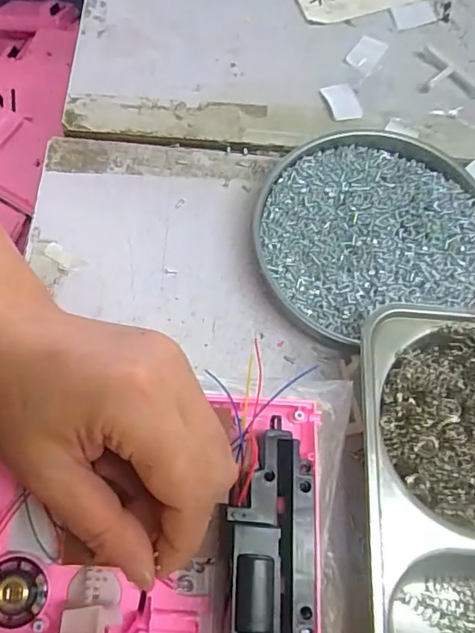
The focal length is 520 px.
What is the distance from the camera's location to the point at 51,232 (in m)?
0.317

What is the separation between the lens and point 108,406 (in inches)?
6.79

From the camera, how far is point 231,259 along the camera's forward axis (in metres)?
0.322

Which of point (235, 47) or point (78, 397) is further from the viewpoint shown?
point (235, 47)

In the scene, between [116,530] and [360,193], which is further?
[360,193]

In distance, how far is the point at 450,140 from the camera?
1.169 ft

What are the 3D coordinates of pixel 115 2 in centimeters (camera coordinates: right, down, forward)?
(-8.8, -22.5, 37.6)

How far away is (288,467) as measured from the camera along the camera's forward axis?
23.5 cm

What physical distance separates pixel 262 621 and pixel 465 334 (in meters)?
0.169

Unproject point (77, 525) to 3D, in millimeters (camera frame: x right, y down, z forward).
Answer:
(-58, 76, 182)

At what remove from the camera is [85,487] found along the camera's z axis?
18.5cm

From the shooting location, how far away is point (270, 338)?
1.016 feet

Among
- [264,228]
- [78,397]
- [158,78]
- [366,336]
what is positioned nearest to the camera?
[78,397]

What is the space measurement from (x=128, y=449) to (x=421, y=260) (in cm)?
21.6

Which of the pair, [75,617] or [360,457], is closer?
[75,617]

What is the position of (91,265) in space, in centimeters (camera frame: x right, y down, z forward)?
(-9.0, -3.1, 31.4)

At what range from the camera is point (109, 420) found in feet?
0.564

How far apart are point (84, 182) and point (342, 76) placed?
187 mm

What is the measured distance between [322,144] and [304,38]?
10.2cm

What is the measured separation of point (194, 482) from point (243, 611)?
0.064 m

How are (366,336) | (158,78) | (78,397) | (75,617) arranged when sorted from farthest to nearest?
(158,78), (366,336), (75,617), (78,397)

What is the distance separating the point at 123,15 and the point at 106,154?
11.2 cm

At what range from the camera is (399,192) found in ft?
1.080
